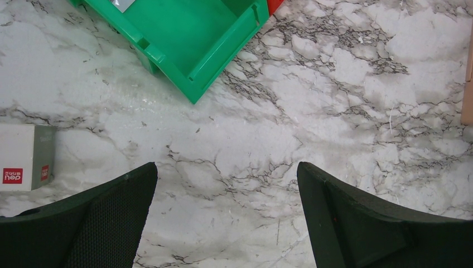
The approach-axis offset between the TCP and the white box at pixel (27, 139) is 4.1 cm.
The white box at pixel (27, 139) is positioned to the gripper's left.
